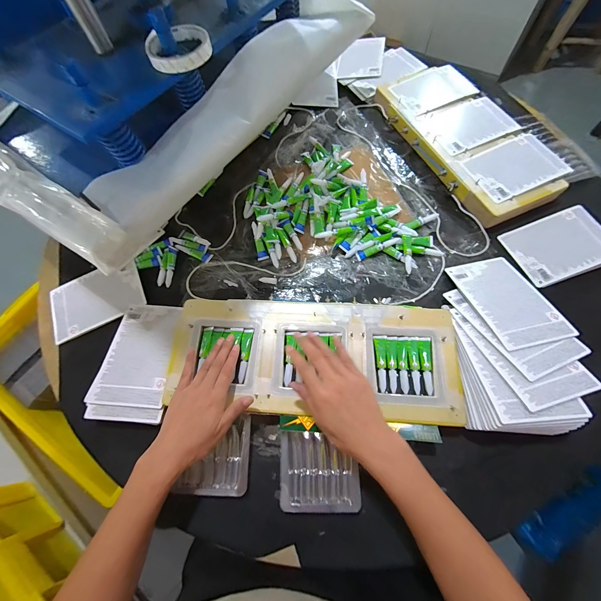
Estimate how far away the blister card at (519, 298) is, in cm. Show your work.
Endpoints: (445, 271), (578, 334)
Actual size ≈ 23.7 cm
Size in the image = √((578 - 445)² + (334 - 271)²) = 147 px
Focal length ≈ 280 px
Distance from the camera = focal length × actual size / size in the image = 280 × 23.7 / 147 = 45.1 cm
